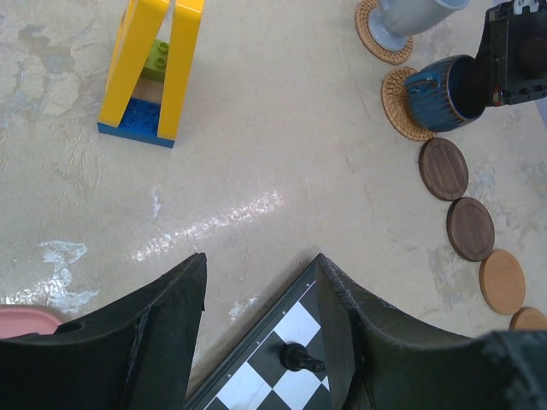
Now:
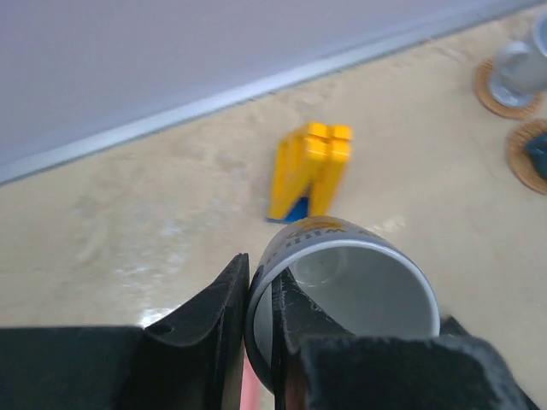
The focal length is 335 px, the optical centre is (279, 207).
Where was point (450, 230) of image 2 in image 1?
[325, 165]
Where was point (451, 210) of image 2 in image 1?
[326, 144]
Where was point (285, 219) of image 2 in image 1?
[123, 127]
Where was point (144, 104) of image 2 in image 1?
out of view
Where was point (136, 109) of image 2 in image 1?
out of view
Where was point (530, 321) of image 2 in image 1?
[391, 260]
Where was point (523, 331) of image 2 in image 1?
[385, 270]
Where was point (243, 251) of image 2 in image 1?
[60, 169]
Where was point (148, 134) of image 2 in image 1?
out of view
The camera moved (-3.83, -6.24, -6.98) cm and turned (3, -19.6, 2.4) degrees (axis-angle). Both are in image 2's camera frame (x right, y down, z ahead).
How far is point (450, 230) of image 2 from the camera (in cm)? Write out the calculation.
Same point in image 1: (325, 165)
Lens distortion: small
Without the rotation = (325, 165) rotated by (-3, 19.6, -2.4) degrees = (450, 174)
Disparity in y = 174 − 230 = -56 px
Pixels from centre = 174 − 207 = -33 px
Depth = (focal length × move down − pixels from centre × move ahead) / disparity = (335 × (-6.24) − (-33) × (-6.98)) / (-56) = (-2090.4 − 230.34) / (-56) = -2320.74 / (-56) = 41.4 cm
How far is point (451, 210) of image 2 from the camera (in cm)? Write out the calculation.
Same point in image 1: (326, 144)
Lens distortion: small
Without the rotation = (326, 144) rotated by (-3, 19.6, -2.4) degrees = (450, 151)
Disparity in y = 151 − 210 = -59 px
Pixels from centre = 151 − 207 = -56 px
Depth = (focal length × move down − pixels from centre × move ahead) / disparity = (335 × (-6.24) − (-56) × (-6.98)) / (-59) = (-2090.4 − 390.88) / (-59) = -2481.28 / (-59) = 42.1 cm
